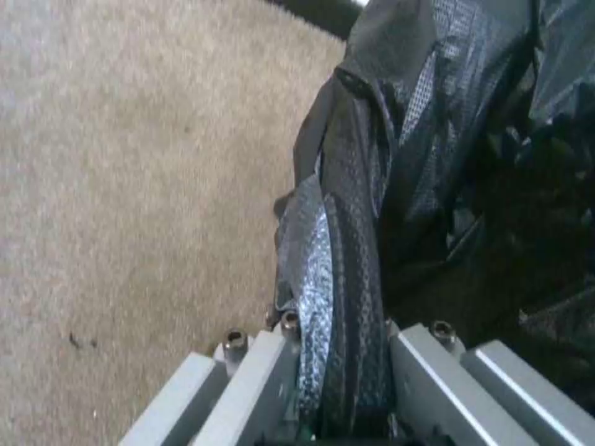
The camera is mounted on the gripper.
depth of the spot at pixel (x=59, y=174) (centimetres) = 31
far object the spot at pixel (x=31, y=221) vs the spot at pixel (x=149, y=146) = spot at pixel (x=149, y=146)
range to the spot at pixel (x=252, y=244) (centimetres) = 36
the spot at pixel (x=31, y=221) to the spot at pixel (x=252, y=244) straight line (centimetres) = 22
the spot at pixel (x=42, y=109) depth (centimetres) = 32
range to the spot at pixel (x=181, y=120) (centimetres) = 37
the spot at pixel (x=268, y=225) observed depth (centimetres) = 37
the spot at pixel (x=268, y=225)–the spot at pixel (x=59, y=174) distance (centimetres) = 22
